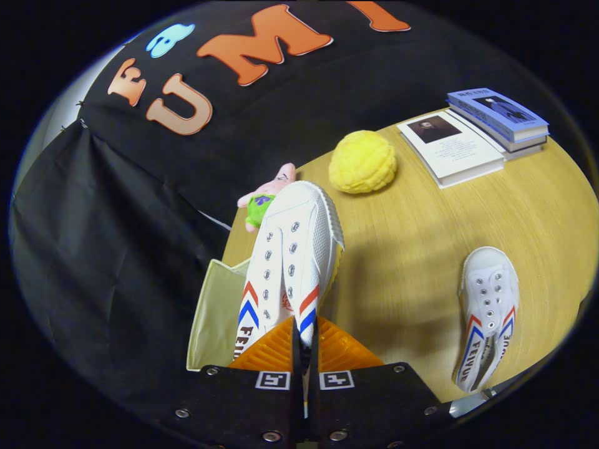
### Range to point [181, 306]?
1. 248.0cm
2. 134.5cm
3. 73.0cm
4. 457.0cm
3.

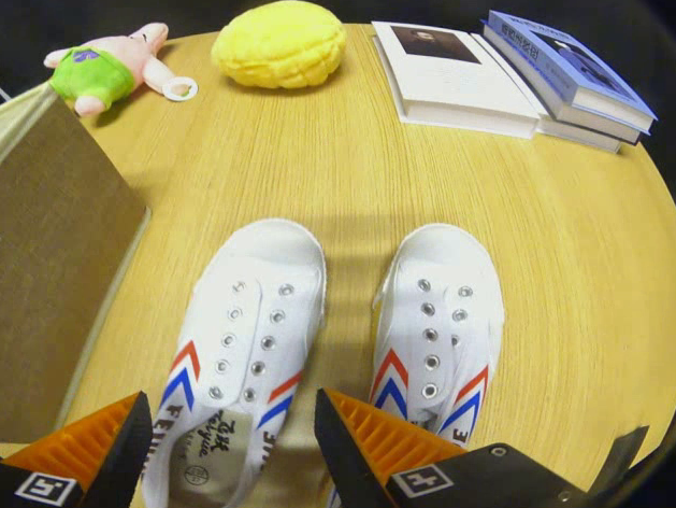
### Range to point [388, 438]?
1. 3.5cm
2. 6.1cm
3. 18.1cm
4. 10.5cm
4.

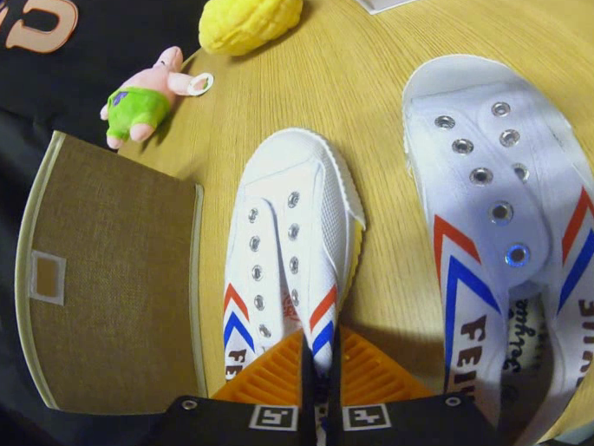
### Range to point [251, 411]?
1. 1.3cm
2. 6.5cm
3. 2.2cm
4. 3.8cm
2.

